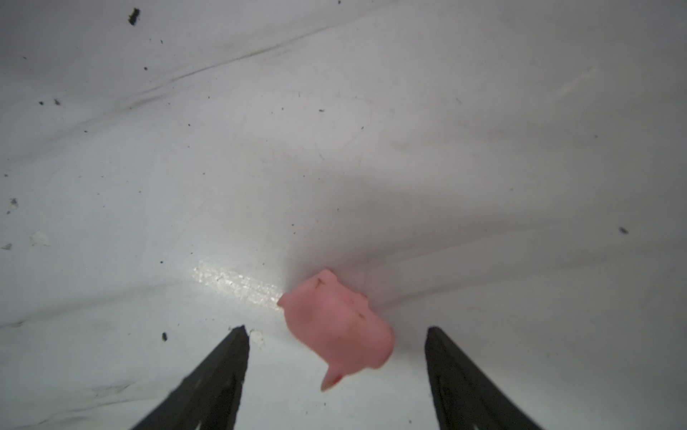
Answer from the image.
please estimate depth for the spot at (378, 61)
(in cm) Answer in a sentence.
Its depth is about 11.1 cm.
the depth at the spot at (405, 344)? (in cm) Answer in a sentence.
It's 11.7 cm away.
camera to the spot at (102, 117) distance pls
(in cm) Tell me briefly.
12.8 cm from the camera.
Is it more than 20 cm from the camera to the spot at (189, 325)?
no
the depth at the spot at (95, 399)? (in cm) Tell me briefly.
Close to 13.8 cm.
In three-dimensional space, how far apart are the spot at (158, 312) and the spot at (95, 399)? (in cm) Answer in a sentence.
My estimate is 6.6 cm.
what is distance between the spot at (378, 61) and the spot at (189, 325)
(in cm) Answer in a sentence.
The distance is about 15.8 cm.
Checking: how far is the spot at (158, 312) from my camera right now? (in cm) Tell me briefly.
Maybe 13.0 cm.
